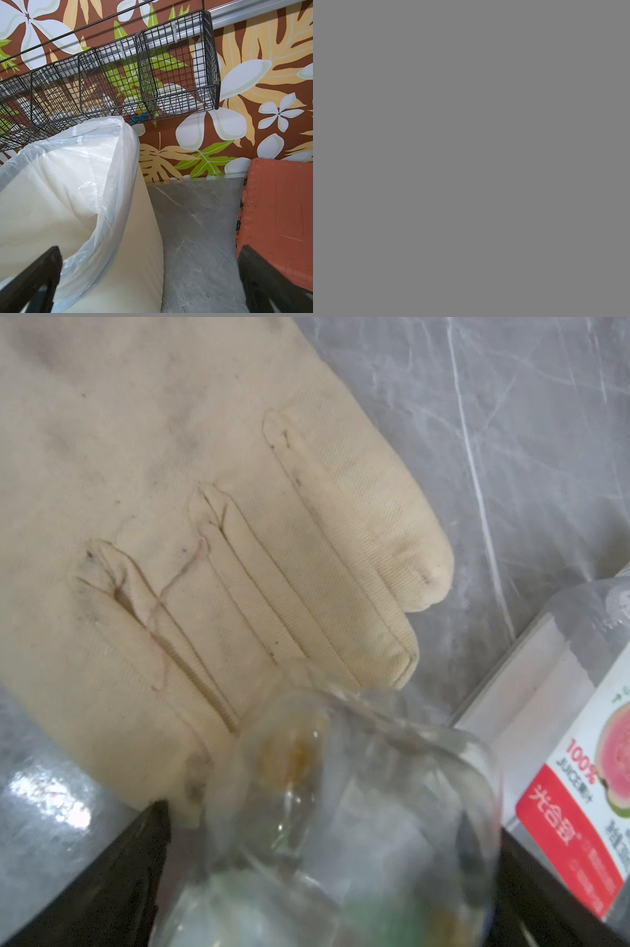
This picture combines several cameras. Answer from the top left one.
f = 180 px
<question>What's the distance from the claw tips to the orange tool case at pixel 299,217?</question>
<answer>about 38.6 centimeters</answer>
